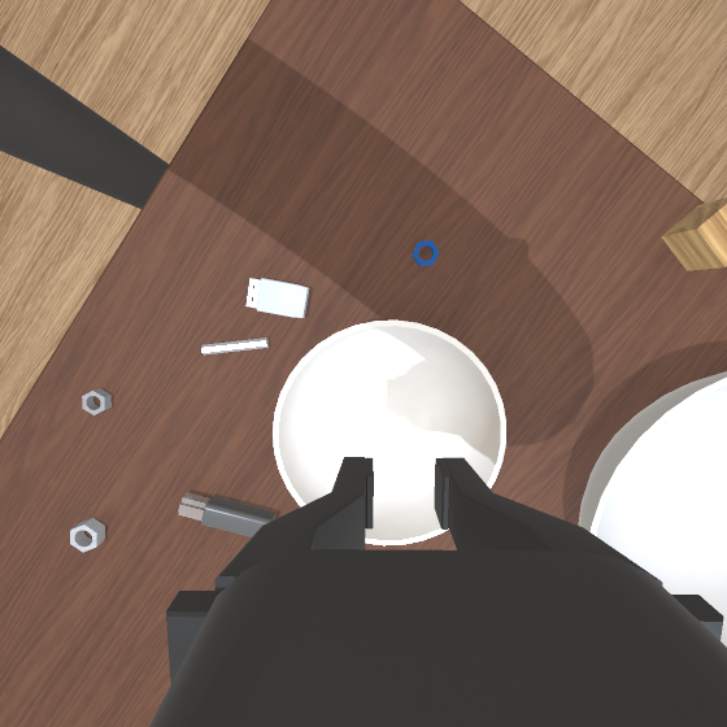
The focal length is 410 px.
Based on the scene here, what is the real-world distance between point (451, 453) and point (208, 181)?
0.206m

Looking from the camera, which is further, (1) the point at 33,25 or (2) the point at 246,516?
(1) the point at 33,25

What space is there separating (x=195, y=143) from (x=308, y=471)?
191mm

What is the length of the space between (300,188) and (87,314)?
143 mm

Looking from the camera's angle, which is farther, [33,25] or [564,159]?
[33,25]

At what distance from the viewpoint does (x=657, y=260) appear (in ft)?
0.770

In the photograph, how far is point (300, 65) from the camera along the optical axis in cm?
22.0

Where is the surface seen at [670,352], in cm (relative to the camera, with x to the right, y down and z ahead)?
(18.0, -0.6, 24.2)

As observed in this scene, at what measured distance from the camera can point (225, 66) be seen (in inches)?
36.88

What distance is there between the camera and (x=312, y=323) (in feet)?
0.788

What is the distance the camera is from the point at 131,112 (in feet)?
3.120

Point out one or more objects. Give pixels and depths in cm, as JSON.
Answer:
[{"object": "bowl", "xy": [388, 419], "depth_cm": 24.4}, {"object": "nut", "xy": [431, 247], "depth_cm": 22.7}, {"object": "cube", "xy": [701, 236], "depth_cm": 20.9}, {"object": "plug", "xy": [277, 297], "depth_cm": 22.9}]

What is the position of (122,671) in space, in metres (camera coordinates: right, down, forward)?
(-0.160, 0.204, 0.274)

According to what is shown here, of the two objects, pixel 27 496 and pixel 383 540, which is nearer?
pixel 383 540

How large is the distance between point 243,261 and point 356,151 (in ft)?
0.286

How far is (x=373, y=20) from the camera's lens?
0.217m

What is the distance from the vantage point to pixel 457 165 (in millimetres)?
227

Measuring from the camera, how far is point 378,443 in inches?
9.71
